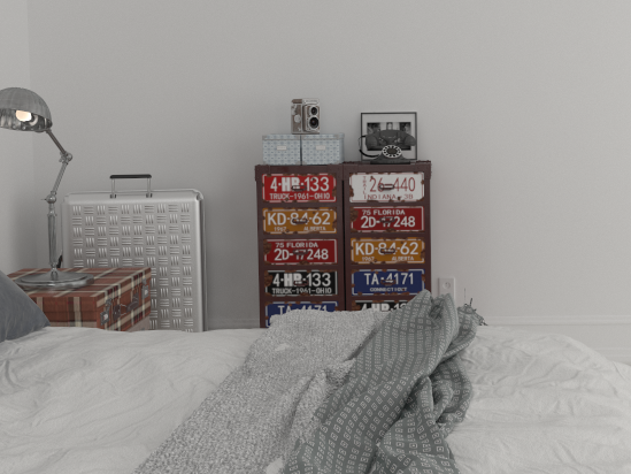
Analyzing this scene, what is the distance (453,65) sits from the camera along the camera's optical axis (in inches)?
179

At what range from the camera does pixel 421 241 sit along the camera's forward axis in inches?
172

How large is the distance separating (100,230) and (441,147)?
1.54m

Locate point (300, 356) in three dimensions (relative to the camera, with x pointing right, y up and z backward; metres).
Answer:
(-0.03, -0.28, -2.43)

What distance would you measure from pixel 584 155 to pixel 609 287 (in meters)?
0.61

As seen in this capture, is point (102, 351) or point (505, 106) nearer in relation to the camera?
point (102, 351)

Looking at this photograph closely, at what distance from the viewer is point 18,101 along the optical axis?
3396 mm

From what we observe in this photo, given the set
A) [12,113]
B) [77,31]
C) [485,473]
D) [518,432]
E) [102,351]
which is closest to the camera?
[485,473]

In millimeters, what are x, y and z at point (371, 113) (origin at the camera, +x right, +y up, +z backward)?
(255, 560, -4600)

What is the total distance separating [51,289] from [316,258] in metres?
1.21

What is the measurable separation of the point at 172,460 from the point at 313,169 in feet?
8.81

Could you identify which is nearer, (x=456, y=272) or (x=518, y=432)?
(x=518, y=432)

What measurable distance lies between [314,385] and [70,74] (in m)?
3.02

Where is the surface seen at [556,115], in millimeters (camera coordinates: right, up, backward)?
(1089, 547, -4510)

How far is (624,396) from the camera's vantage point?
2368 millimetres

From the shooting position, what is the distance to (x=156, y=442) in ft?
6.65

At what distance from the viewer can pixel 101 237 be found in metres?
4.49

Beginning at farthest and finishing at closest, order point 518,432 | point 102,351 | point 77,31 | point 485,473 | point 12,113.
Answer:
point 77,31, point 12,113, point 102,351, point 518,432, point 485,473

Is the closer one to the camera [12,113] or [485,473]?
[485,473]

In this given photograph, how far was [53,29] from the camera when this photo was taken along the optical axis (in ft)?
15.5

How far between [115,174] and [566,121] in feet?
6.80

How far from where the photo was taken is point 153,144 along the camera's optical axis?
4.74 m

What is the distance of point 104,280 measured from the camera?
12.6ft
